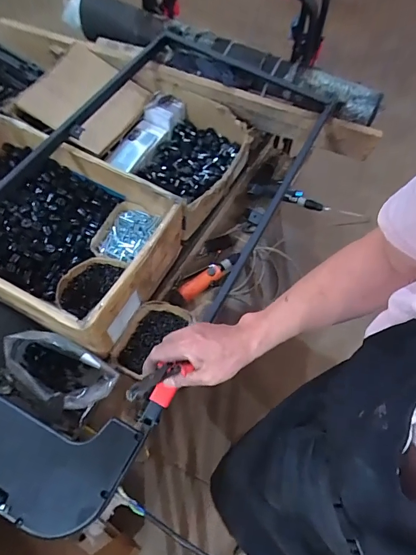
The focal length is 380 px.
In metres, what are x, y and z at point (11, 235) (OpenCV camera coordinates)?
(-0.454, -0.097, 0.869)

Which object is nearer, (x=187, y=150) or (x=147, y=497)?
(x=187, y=150)

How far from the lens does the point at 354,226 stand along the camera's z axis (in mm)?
1225

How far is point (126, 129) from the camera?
40.94 inches

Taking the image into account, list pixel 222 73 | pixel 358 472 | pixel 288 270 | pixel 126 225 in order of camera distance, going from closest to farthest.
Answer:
pixel 358 472 → pixel 126 225 → pixel 222 73 → pixel 288 270

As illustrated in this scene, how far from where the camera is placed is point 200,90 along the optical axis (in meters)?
1.054

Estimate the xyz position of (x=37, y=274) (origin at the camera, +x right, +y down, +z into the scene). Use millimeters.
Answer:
(-380, -6, 836)

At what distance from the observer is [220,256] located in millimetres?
1009

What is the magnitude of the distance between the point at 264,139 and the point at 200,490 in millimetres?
1196

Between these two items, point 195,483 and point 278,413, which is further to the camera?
point 195,483

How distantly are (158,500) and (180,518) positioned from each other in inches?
3.55

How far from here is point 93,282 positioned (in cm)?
81.9

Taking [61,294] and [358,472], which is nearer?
[358,472]

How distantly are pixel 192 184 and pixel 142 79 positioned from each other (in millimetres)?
376

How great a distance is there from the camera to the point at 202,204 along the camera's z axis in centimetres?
90.0

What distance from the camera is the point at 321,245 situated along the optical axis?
130.0cm

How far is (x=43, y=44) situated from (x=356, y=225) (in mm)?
1128

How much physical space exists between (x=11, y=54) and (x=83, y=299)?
187.2 cm

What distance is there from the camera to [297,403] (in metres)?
0.639

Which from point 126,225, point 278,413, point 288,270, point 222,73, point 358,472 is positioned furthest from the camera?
point 288,270

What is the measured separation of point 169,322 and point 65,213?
0.373 m

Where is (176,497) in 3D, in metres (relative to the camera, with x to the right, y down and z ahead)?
(-0.107, 0.741, 1.268)

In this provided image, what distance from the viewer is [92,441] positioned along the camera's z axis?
533 millimetres
